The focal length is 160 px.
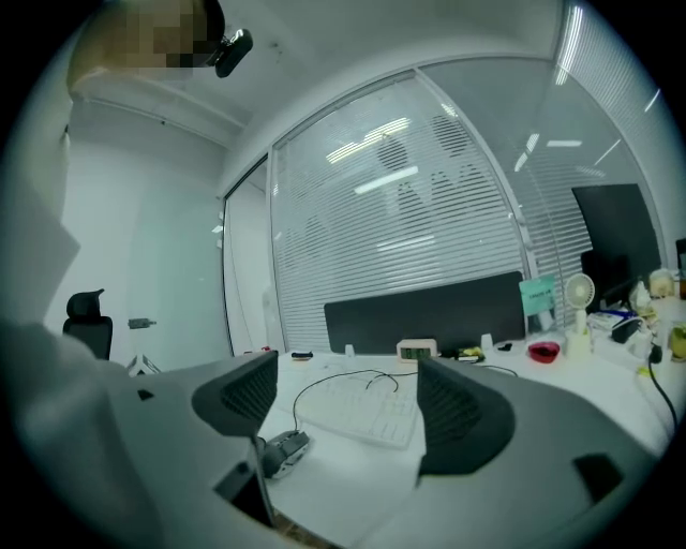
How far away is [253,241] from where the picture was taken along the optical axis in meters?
2.038

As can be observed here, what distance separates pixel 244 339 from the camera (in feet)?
5.576

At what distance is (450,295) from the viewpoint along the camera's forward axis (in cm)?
49.3

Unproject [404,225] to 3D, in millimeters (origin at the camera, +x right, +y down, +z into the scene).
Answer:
(258, -210, 646)

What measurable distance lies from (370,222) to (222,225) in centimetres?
169.0

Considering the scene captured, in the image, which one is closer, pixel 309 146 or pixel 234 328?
pixel 309 146

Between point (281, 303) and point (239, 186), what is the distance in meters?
1.455

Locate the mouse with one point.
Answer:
(282, 450)

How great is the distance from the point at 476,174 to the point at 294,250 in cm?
99.8

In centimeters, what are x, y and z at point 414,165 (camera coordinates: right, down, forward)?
(32.8, -51.2, 63.3)

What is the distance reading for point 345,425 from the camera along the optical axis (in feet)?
0.818

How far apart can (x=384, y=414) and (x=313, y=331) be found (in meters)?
0.616

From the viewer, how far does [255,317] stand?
189.2 cm

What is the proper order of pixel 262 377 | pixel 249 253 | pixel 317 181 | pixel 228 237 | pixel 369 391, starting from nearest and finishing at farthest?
1. pixel 262 377
2. pixel 369 391
3. pixel 317 181
4. pixel 228 237
5. pixel 249 253

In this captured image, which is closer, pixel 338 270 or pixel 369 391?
pixel 369 391

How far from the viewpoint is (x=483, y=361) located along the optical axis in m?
0.360

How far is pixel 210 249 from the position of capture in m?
1.365

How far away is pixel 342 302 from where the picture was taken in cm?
69.2
